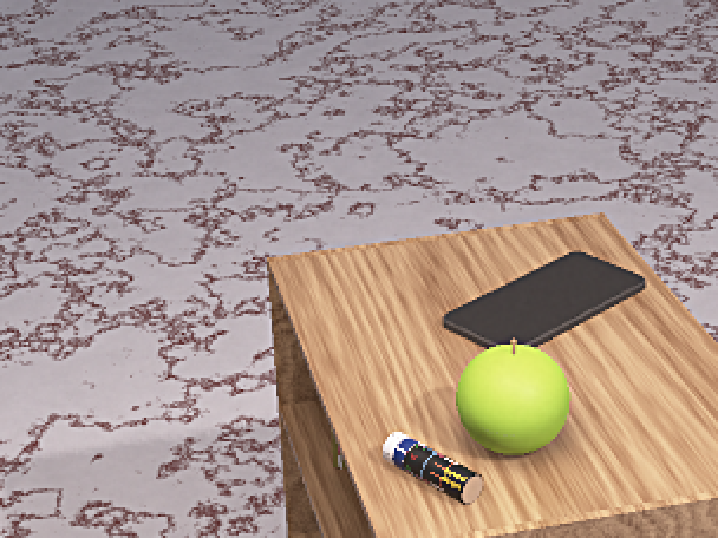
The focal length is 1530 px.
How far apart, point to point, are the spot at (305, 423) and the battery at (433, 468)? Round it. 0.4 m.
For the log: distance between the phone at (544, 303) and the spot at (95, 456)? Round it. 1.0 m.
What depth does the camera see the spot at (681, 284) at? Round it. 2.4 m.
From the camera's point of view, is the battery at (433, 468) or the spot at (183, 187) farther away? The spot at (183, 187).
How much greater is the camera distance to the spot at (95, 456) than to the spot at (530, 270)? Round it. 0.8 m.
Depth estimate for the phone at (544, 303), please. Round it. 1.2 m.
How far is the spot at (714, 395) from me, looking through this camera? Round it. 1.1 m.
